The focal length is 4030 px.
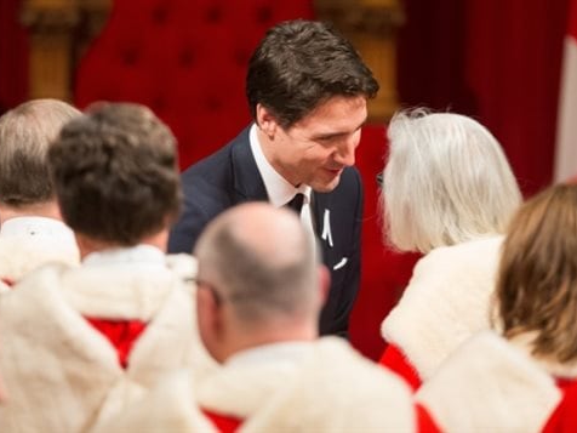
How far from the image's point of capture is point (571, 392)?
5867 mm

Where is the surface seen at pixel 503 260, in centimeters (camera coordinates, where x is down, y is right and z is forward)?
(7, 33, 619)

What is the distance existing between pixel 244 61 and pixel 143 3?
408mm

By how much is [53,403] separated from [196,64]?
8038 millimetres

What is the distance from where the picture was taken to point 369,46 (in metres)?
13.6

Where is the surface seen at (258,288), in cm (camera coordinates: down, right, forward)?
(9, -4, 506)

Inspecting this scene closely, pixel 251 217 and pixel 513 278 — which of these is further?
pixel 513 278

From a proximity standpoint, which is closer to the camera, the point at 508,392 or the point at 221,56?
the point at 508,392

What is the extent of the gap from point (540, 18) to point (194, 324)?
817cm

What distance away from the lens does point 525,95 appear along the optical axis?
13796 mm

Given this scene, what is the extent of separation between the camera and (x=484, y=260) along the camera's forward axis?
7.25m

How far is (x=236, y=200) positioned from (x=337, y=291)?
1.60ft

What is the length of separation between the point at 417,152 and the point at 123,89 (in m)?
5.84

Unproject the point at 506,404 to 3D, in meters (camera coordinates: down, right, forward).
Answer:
(0.28, 0.32, 5.96)

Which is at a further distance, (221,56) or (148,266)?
(221,56)

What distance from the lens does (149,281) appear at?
582 cm

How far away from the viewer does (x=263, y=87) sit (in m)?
8.25

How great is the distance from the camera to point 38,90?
13.8 m

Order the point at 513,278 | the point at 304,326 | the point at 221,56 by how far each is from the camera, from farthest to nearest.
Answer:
the point at 221,56 → the point at 513,278 → the point at 304,326

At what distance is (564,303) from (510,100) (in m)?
7.76

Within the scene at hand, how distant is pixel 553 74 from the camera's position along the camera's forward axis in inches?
548

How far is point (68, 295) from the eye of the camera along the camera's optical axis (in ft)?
18.9

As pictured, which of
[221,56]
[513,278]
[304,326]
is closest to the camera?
[304,326]
